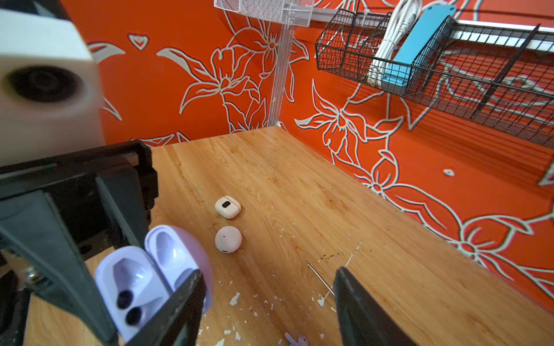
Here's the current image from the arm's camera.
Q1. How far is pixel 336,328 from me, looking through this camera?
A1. I'd say 29.1 centimetres.

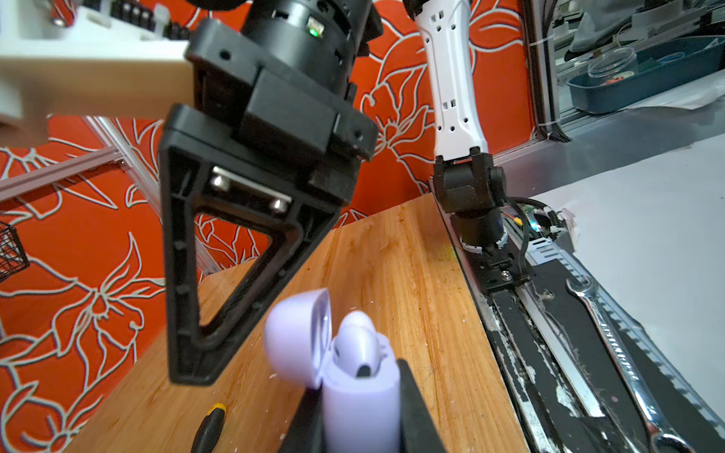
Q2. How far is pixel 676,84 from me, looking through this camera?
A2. I'd say 57.9 centimetres.

